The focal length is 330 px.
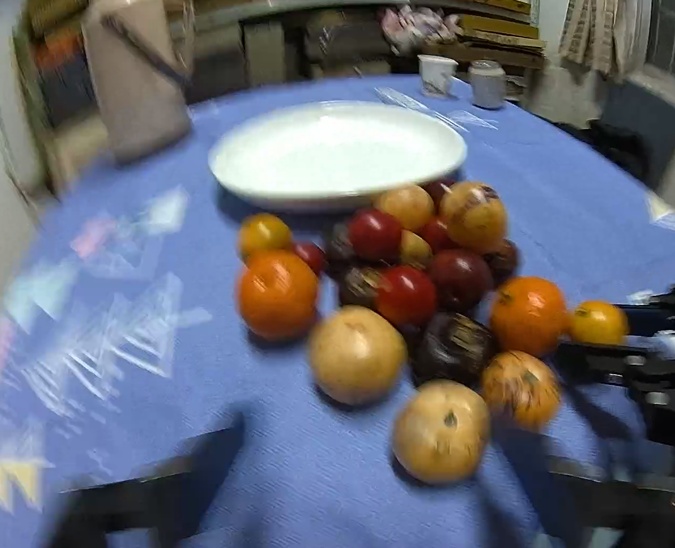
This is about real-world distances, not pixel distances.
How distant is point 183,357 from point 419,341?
0.139 meters

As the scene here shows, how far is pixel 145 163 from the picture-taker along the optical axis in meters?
0.461

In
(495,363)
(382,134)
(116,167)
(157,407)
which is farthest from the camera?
(116,167)

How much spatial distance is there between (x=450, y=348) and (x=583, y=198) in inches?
11.13

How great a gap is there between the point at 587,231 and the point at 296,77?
1725mm

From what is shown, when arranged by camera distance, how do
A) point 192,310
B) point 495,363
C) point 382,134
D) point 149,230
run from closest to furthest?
point 495,363 → point 192,310 → point 149,230 → point 382,134

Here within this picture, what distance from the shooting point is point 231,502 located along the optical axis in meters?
0.118

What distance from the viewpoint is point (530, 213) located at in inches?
10.23

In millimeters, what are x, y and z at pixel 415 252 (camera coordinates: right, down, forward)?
(48, -14, 200)

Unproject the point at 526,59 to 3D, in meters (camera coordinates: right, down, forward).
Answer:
(0.924, -1.167, 1.228)

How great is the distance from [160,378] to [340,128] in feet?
1.177

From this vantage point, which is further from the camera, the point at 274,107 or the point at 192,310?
the point at 274,107

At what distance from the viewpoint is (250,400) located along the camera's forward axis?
0.515 feet

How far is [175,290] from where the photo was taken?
225 mm

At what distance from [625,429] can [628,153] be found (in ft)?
3.887

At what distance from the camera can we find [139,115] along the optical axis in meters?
0.415

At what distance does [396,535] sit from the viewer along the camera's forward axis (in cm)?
10.2

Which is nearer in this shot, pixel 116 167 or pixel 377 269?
pixel 377 269

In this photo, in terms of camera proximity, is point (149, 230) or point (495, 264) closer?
point (495, 264)

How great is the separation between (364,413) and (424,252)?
0.107m

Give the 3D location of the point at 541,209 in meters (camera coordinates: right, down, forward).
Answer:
(0.190, -0.067, 0.264)

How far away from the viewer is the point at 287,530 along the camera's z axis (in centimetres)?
10.8

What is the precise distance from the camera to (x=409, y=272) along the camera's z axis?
155 millimetres
